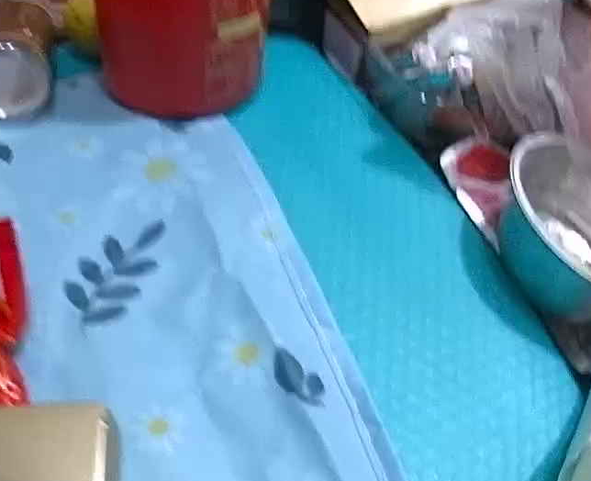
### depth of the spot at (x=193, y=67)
12 inches

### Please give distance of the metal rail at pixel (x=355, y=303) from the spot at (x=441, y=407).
Metal rail not found

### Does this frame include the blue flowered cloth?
Yes

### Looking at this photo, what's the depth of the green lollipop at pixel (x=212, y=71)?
Can't see any green lollipop

